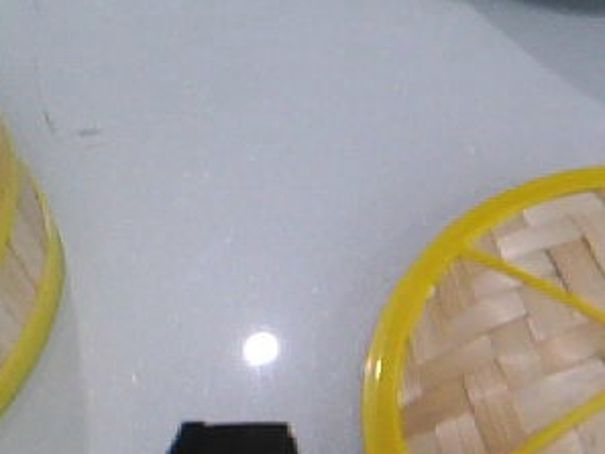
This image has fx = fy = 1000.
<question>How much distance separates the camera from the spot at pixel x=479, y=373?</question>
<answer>about 35.8 cm</answer>
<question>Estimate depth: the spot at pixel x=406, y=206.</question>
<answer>about 44.4 cm</answer>
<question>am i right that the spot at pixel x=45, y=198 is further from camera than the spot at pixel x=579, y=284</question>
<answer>yes</answer>
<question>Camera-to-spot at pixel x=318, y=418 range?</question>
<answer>about 38.7 cm</answer>
